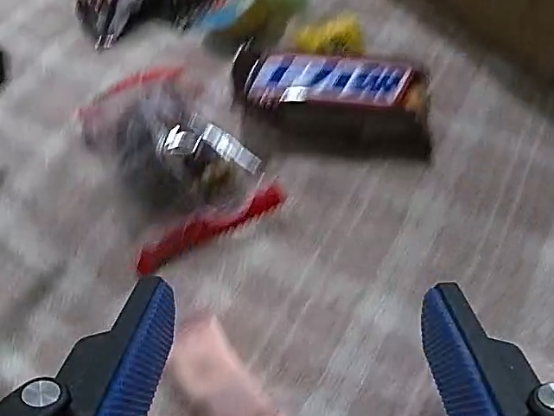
**What does the chocolate bar at (340, 102) measure across (millimetres)? Number only.**
34

**How long is the chocolate bar at (340, 102) in actual size (millimetres)? Number only.**
69

**For this image, determine the depth of the chocolate bar at (340, 102). Answer in millimetres. Number only.**
183

